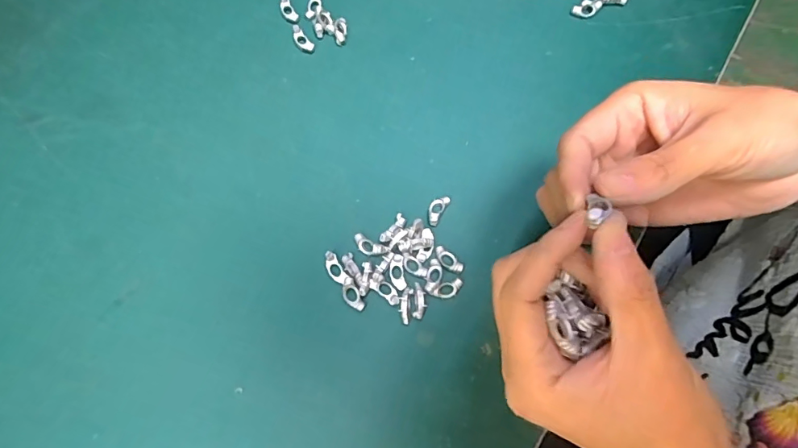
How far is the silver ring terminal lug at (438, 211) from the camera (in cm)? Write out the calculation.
Endpoints: (447, 196), (430, 225)
Physical size ~ 2.1 cm
Size in pixels = sqrt((447 - 430)**2 + (225 - 196)**2) = 34 px
Focal length ~ 470 px
Distance from the camera = focal length * physical size / size in pixels = 470 * 2.1 / 34 = 29.0 cm
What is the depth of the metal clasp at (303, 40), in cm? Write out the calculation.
Endpoints: (292, 27), (313, 52)
Physical size ~ 2.3 cm
Size in pixels = sqrt((313 - 292)**2 + (52 - 27)**2) = 33 px
Distance from the camera = focal length * physical size / size in pixels = 470 * 2.3 / 33 = 32.8 cm
